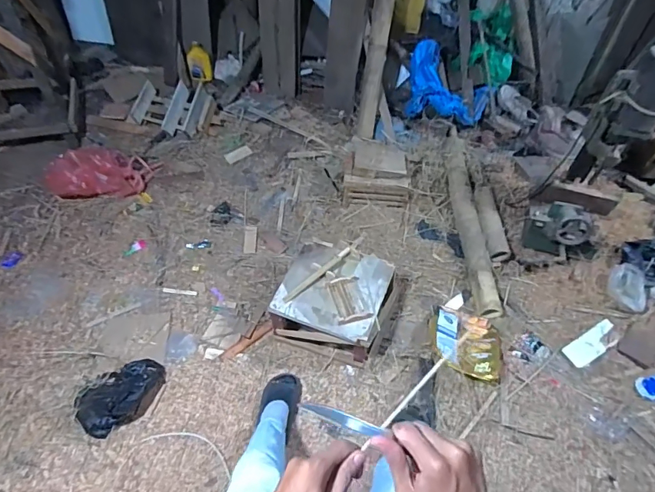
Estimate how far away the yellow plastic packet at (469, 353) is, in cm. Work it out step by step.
Opposite edges: (430, 334), (502, 355)
Physical size ≈ 24.3 cm
Size in pixels = sqrt((502 - 430)^2 + (355 - 334)^2) = 75 px
Focal length ≈ 430 px
Depth = focal length * physical size / size in pixels = 430 * 24.3 / 75 = 139.3 cm
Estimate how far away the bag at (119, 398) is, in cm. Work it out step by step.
Opposite edges: (77, 421), (165, 370)
Physical size ≈ 28.8 cm
Size in pixels = sqrt((165 - 77)^2 + (421 - 370)^2) = 102 px
Depth = focal length * physical size / size in pixels = 430 * 28.8 / 102 = 121.4 cm
